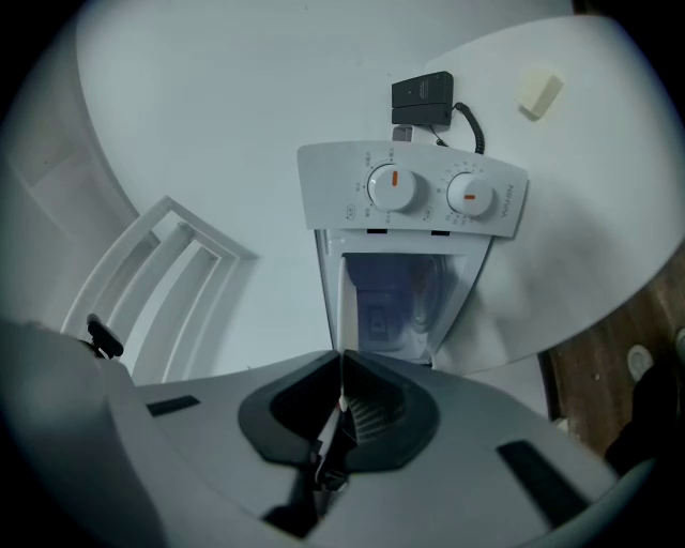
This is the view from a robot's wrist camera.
Operator: depth of point x=239, y=268
Give it in centimeters. Round it.
Robot: 94 centimetres
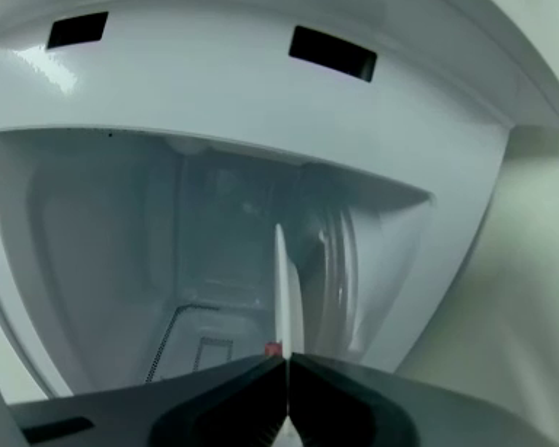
Operator: depth of point x=172, y=280
Give it in centimeters. Round it.
Robot: 36 centimetres
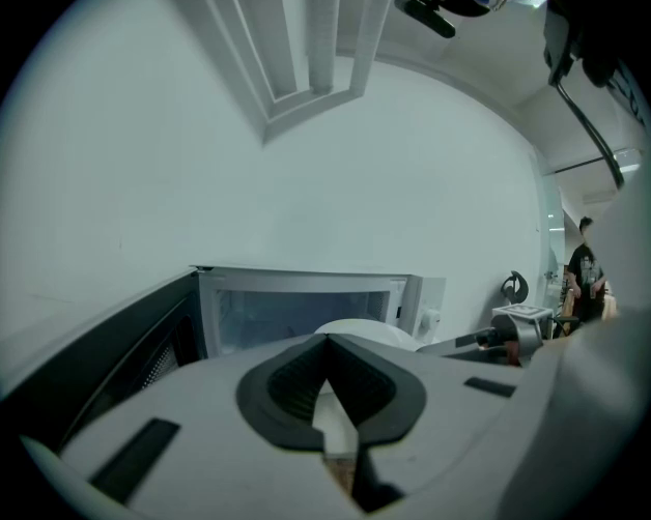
Operator: depth of point x=239, y=336
Give it in centimeters. Round it.
Robot: 34 centimetres
